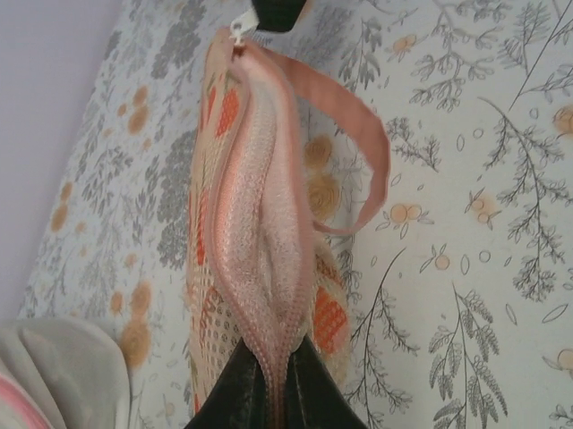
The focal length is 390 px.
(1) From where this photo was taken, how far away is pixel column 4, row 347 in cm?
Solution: 28.1 cm.
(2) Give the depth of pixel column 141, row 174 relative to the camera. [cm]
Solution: 44.1 cm.
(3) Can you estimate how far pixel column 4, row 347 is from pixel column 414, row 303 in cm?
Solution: 29.7 cm.
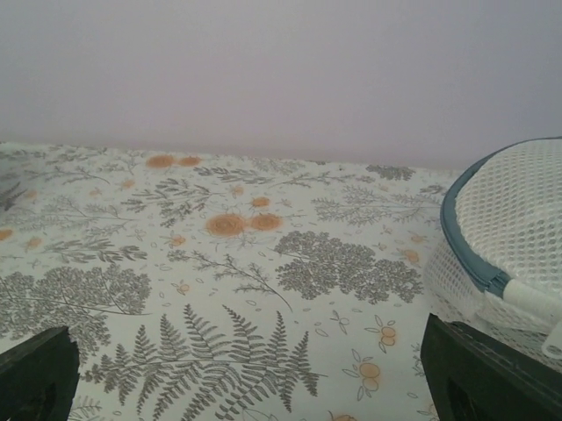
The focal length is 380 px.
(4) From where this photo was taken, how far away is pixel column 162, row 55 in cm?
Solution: 45.7 cm.
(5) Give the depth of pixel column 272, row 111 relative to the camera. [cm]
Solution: 48.2 cm.
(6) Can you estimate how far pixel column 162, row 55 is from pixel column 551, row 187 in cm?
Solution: 42.1 cm.
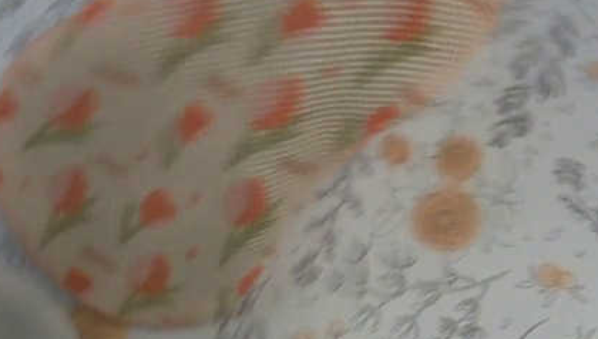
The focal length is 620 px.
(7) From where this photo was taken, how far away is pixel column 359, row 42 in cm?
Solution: 28.4 cm.
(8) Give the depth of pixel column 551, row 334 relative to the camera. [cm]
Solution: 31.0 cm.
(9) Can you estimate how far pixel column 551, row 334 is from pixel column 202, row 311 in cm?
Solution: 19.4 cm.
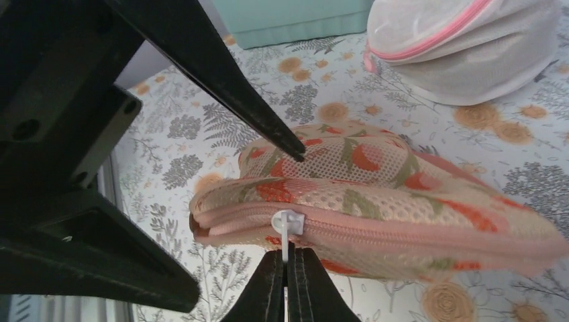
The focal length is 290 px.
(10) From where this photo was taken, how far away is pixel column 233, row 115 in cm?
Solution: 45.4 cm.
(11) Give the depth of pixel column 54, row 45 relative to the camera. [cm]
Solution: 7.5 cm.
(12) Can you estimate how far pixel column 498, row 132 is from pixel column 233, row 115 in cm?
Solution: 34.9 cm.
